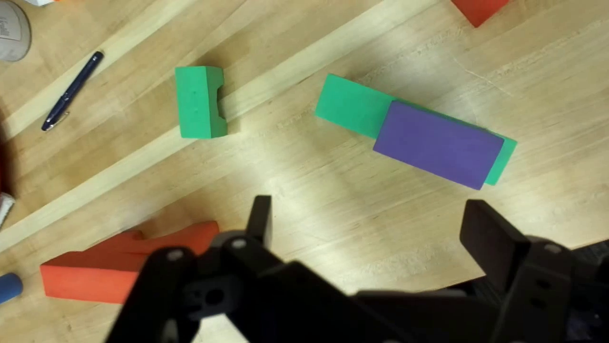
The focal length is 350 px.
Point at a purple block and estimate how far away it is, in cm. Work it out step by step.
Position in the image: (449, 148)
Opposite edges: (383, 123), (492, 164)
Size in the image = √((492 − 383)² + (164 − 123)²) = 116 px
True size ≈ 7.6 cm
Distance = focal length × true size ÷ size in the image = 350 × 7.6 ÷ 116 = 22.9 cm
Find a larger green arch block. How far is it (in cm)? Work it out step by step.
Position in the image: (200, 80)
Opposite edges: (198, 66), (203, 138)
Size in the image = √((203 − 198)² + (138 − 66)²) = 72 px
True size ≈ 7.4 cm
Distance = focal length × true size ÷ size in the image = 350 × 7.4 ÷ 72 = 36.0 cm
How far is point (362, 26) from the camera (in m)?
0.345
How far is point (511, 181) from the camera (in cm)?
33.3
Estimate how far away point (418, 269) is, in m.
0.373
